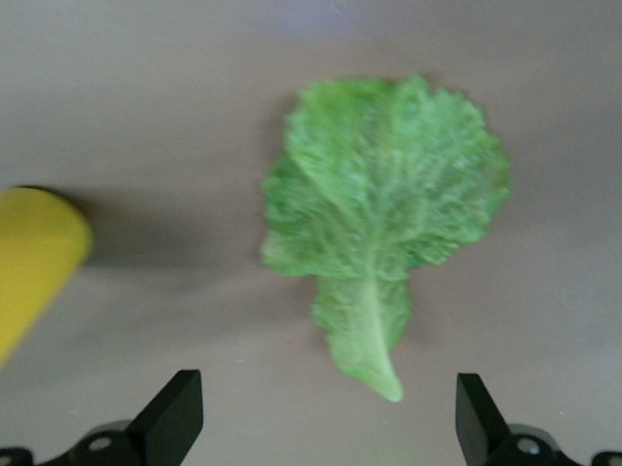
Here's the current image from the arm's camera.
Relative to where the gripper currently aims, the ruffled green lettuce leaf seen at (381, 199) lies 2.1 centimeters right and 6.6 centimeters up.
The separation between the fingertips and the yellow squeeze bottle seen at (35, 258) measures 13.3 centimeters.
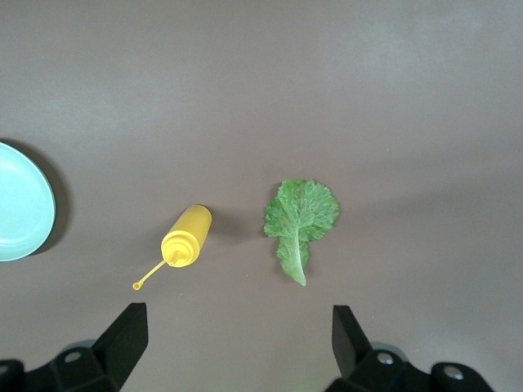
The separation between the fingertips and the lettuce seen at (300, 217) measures 35.2 centimeters.
